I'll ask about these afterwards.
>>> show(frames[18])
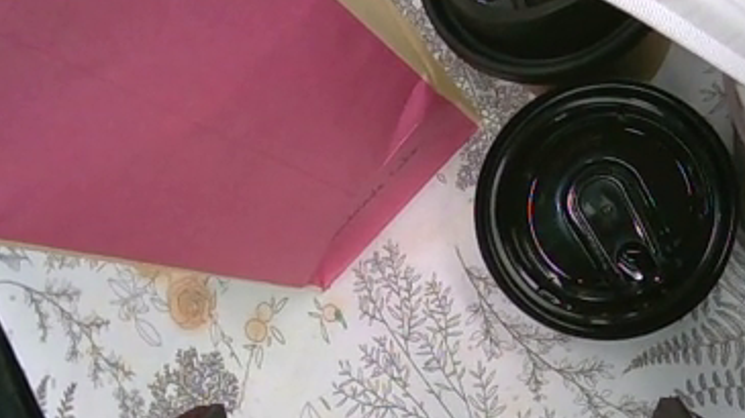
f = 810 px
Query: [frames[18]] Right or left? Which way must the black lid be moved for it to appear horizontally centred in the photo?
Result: Left.
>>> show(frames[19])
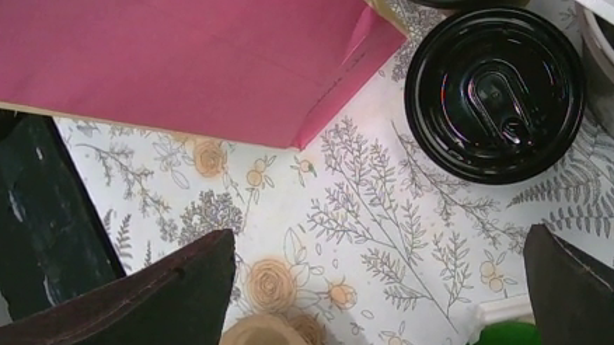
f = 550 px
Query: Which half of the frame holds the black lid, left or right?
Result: Right.
